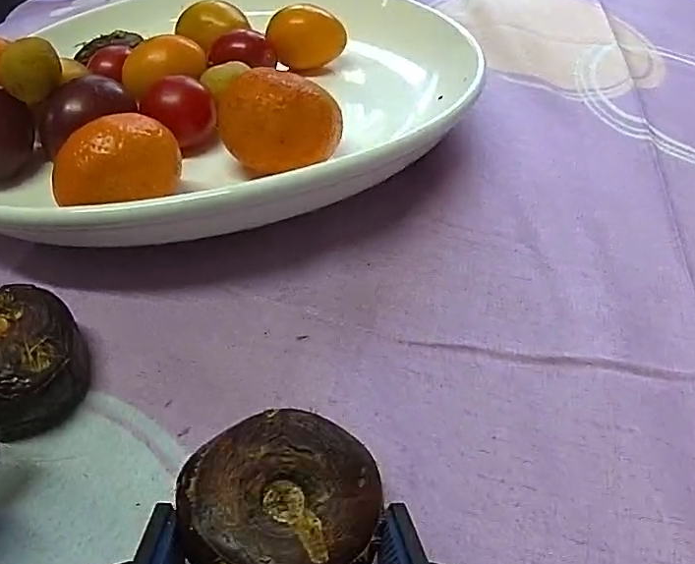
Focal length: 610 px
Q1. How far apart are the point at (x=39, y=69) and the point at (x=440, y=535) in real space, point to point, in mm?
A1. 213 millimetres

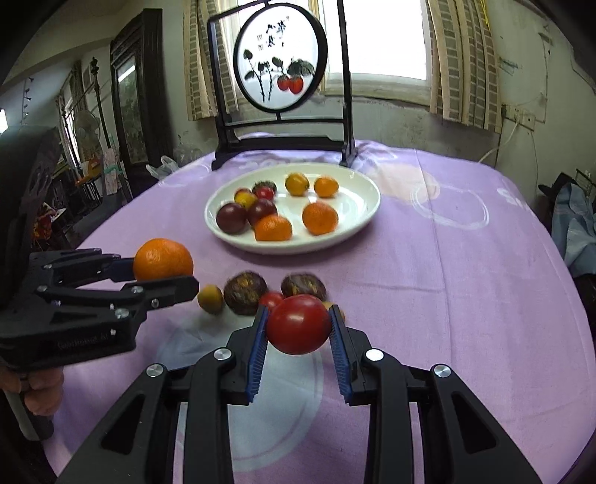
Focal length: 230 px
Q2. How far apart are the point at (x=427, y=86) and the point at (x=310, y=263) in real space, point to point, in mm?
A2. 1042 millimetres

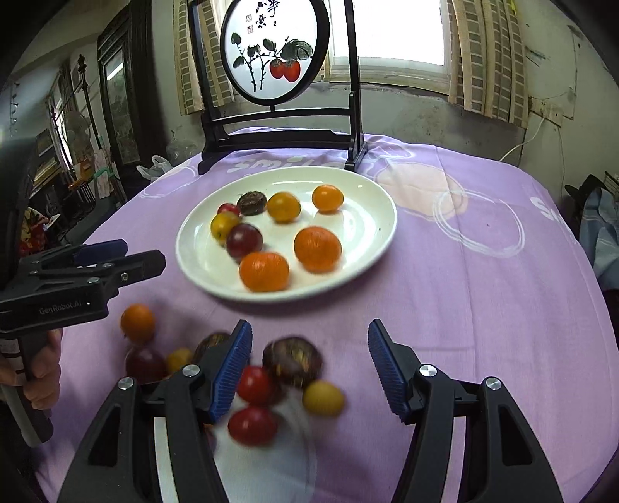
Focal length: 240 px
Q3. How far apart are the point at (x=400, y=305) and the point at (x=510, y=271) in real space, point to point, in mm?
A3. 150 millimetres

